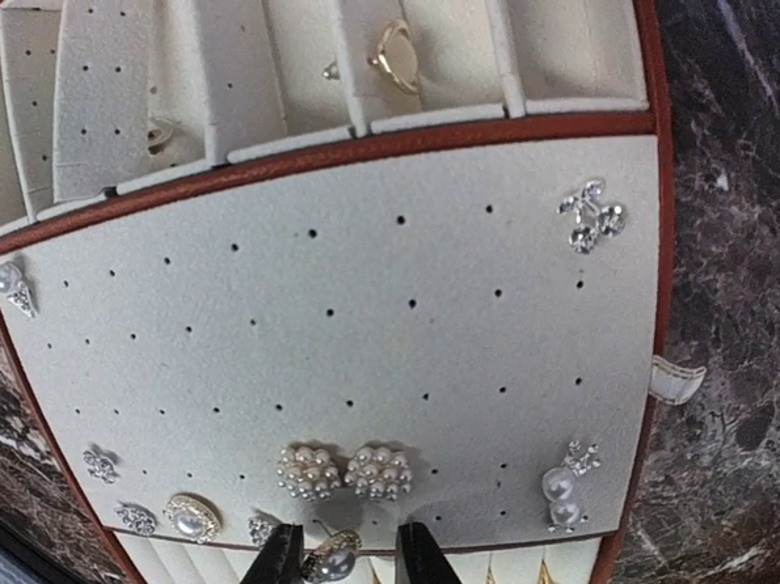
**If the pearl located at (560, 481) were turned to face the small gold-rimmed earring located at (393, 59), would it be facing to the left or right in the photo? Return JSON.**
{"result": "left"}

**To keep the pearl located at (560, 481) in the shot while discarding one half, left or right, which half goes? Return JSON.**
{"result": "left"}

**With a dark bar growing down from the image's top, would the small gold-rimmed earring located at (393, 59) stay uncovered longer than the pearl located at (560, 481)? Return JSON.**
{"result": "no"}

